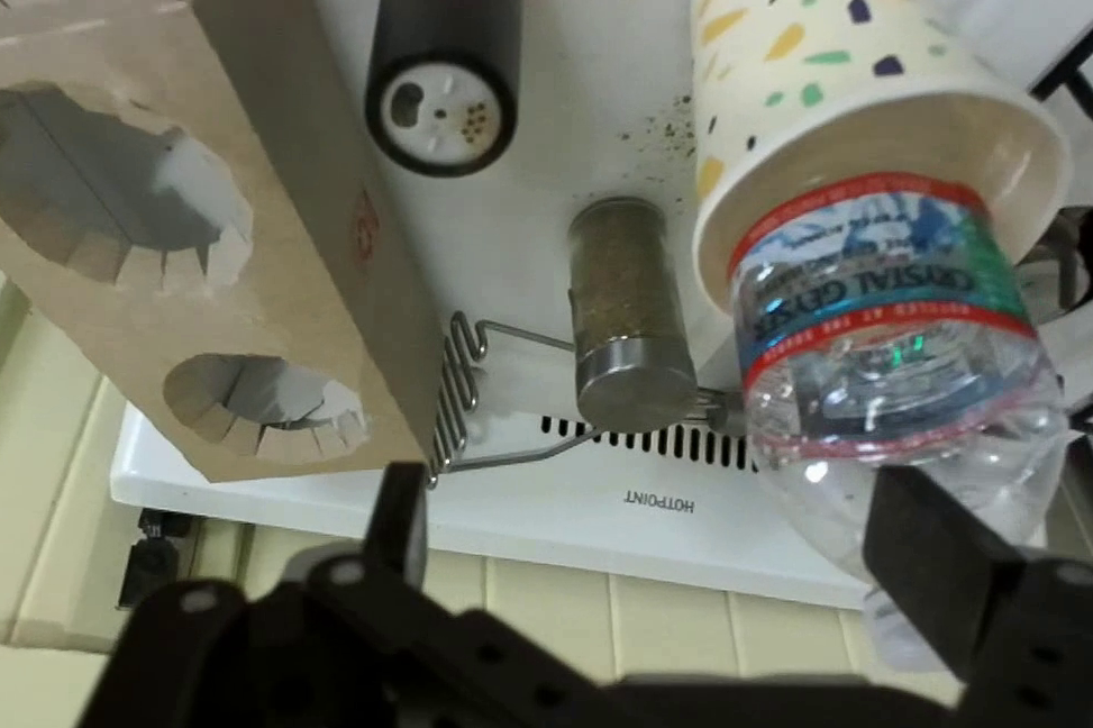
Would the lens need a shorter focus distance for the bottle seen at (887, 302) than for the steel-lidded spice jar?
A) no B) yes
B
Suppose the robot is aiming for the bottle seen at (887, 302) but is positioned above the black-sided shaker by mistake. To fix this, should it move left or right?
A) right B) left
A
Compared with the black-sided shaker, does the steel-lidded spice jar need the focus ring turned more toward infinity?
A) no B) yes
B
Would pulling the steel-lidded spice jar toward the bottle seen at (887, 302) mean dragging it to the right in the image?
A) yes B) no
A
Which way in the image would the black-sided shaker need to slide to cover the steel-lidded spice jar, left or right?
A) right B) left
A
